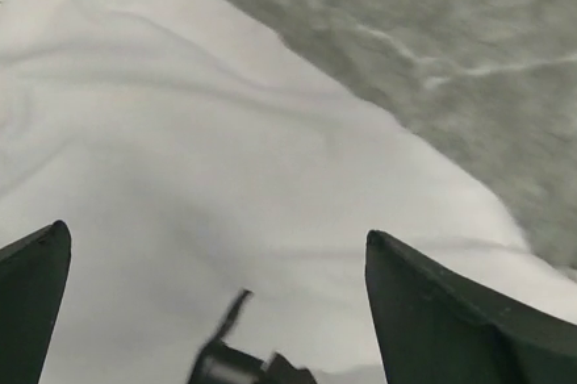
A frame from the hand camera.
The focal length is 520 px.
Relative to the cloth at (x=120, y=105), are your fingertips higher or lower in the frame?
Lower.
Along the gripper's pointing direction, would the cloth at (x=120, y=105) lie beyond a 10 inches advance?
No.
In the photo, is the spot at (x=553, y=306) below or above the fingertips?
Below.
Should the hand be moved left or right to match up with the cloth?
Left.
